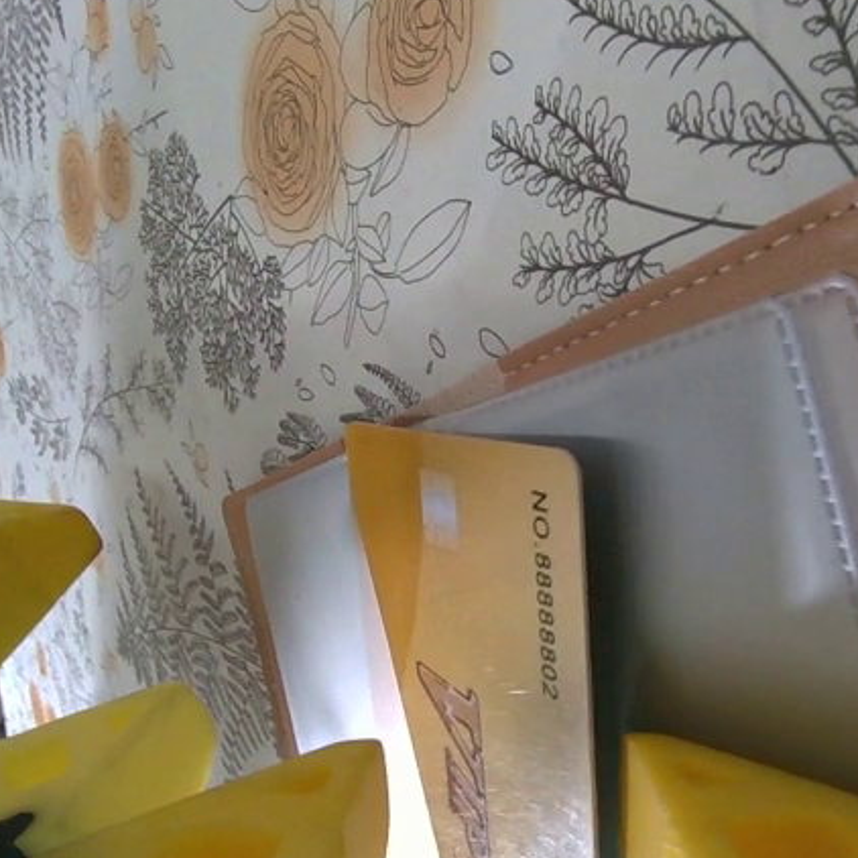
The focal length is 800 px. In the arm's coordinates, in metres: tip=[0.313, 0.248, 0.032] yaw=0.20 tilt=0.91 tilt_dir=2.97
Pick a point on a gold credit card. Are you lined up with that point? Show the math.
Gold credit card: pixel (478, 637)
Spot straight below the gripper: (540, 759)
Offset right in the picture ~ -0.011 m
Offset up in the picture ~ 0.013 m
Picture right, in the arm's axes = (cos(yaw), sin(yaw)) = (cos(0.20), sin(0.20)) = (0.980, 0.199)
Picture up, in the arm's axes = (-sin(yaw), cos(yaw)) = (-0.199, 0.980)
Move = offset right * picture right + offset up * picture up = -0.011 * (0.980, 0.199) + 0.013 * (-0.199, 0.980) = (-0.013, 0.011) m
New position = tip + move = (0.313, 0.248) + (-0.013, 0.011) = (0.300, 0.259) m
Distance to move = sqrt((-0.013)**2 + 0.011**2) = 0.017 m
Lined up (within 0.02 m)? 0.017 < 0.02, so yes
